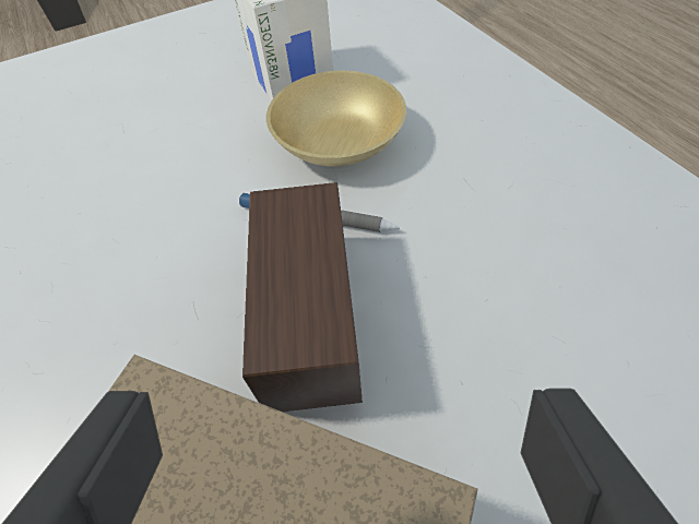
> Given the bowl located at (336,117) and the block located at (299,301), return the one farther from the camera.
The bowl.
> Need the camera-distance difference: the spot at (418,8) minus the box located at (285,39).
12.1 centimeters.
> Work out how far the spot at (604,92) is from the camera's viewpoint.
171.0 centimeters.
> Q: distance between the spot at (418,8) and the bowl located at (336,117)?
19.3 centimeters.
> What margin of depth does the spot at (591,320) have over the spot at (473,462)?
3.9 centimeters.
